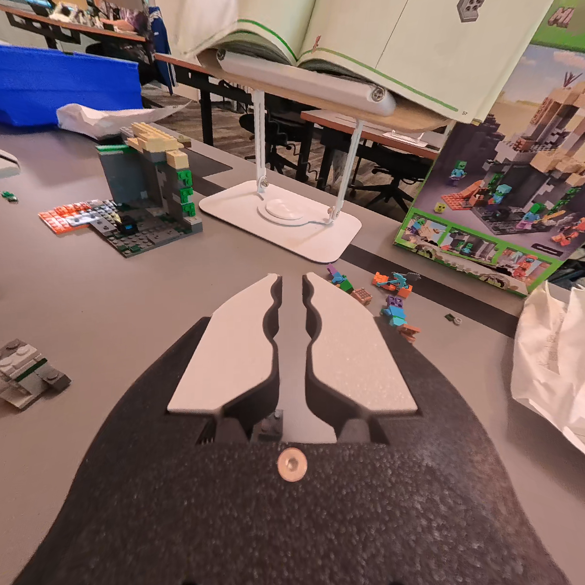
Which one's nearer, the spot at (506, 259) or the spot at (441, 25)?
A. the spot at (506, 259) B. the spot at (441, 25)
B
Say whether the spot at (111, 299) is located less than 0.1 meters from the camera that shot this.
A. No B. Yes
A
What's the camera's distance to the spot at (175, 121)?
A. 14.921 meters B. 31.392 meters C. 7.092 meters D. 3.371 meters
D
